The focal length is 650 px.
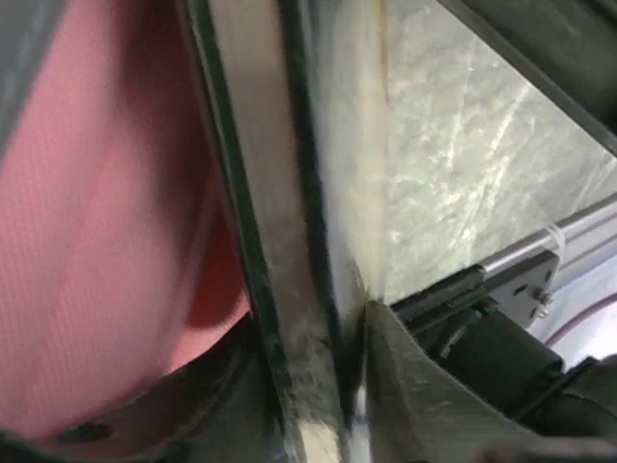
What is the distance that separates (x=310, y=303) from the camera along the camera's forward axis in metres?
0.100

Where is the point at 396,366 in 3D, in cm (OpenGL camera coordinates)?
(1.4, -2.1, -9.8)

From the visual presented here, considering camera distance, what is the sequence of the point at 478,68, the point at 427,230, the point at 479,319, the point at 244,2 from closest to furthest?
1. the point at 244,2
2. the point at 478,68
3. the point at 427,230
4. the point at 479,319

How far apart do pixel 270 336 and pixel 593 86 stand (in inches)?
4.23

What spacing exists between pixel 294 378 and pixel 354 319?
0.016 metres

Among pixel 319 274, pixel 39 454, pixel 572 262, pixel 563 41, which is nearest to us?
pixel 39 454

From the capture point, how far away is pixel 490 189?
1.157 ft

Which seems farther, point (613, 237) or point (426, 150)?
point (613, 237)

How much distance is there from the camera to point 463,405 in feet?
0.276

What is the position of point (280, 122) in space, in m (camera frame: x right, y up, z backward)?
(-0.003, 0.013, -0.078)

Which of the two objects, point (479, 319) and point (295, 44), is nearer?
point (295, 44)

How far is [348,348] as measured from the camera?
11.8 cm

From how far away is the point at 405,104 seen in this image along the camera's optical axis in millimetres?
267

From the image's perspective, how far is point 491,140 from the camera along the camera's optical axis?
0.328m

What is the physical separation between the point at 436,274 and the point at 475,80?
0.393 feet

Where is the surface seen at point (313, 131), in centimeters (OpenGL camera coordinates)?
(0.1, 1.2, -7.8)

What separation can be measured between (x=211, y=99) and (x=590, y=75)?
117mm

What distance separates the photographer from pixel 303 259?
0.306ft

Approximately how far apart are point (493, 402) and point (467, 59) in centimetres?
19.3

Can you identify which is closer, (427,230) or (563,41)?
(563,41)

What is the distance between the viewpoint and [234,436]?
84 mm

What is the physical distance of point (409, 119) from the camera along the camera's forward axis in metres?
0.275

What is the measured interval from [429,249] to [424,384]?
0.848 feet
